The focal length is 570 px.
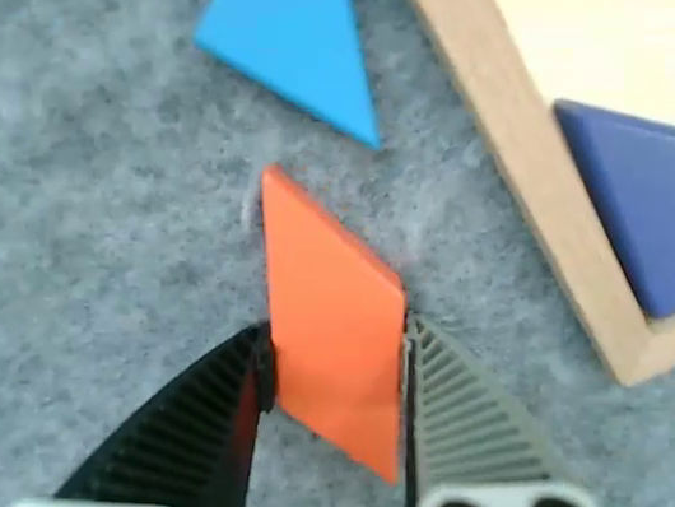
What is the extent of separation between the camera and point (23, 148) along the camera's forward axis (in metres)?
0.116

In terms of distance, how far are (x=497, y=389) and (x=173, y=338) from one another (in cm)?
7.4

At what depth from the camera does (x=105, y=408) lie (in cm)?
14.2

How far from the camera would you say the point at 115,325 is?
13.2cm

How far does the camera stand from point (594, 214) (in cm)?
11.8

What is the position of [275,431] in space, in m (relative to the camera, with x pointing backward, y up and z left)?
(-0.142, -0.044, 0.015)

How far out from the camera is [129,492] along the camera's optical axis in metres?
0.081

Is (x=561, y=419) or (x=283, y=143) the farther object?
(x=561, y=419)

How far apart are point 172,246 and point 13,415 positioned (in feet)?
0.212

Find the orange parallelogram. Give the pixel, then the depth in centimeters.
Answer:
(331, 316), 12.1 centimeters

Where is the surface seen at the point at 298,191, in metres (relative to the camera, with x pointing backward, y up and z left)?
(-0.118, 0.013, 0.008)

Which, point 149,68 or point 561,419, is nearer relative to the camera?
point 149,68

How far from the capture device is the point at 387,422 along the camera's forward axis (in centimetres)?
12.8

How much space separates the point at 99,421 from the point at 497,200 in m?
0.109

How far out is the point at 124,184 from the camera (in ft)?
0.390

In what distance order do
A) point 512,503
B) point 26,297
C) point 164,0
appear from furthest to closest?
point 26,297 → point 164,0 → point 512,503

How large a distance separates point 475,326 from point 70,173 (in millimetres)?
95

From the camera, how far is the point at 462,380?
4.10 inches
